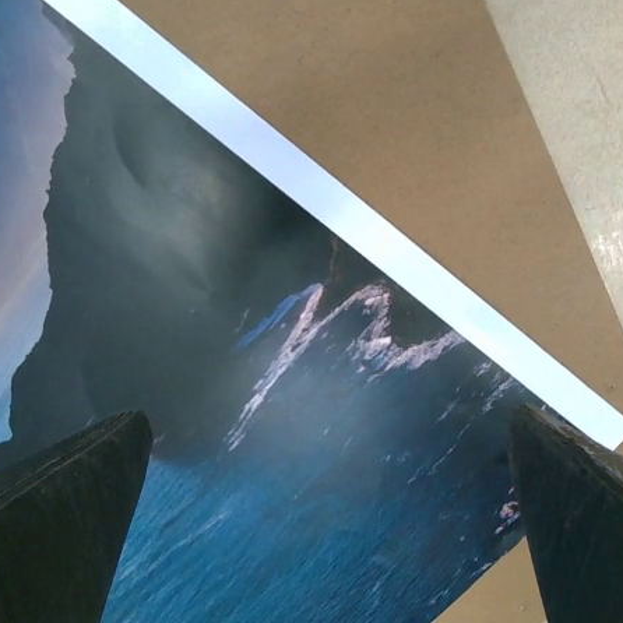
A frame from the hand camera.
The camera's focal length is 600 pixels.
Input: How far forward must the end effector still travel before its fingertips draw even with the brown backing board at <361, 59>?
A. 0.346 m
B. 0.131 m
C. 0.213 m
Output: B
